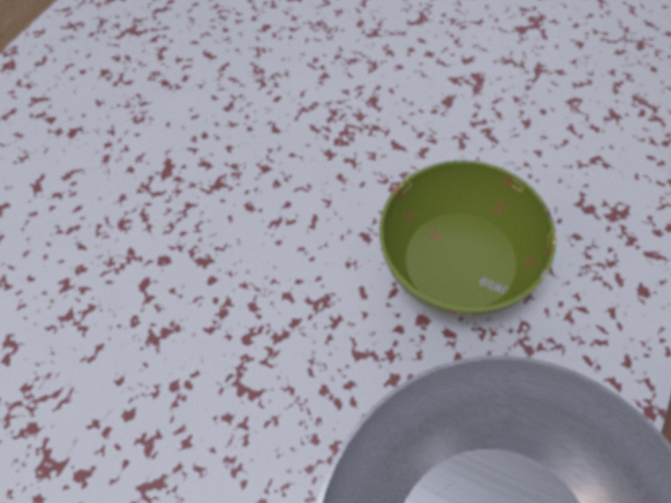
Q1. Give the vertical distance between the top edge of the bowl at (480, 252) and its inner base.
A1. About 2.8 cm.

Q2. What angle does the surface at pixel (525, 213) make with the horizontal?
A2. About 70 deg.

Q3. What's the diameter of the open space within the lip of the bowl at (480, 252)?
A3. About 7.6 cm.

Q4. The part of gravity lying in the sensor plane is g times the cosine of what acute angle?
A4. About 60 deg.

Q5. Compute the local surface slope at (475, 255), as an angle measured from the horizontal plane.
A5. About 0 deg.

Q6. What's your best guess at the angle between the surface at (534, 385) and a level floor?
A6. About 68 deg.

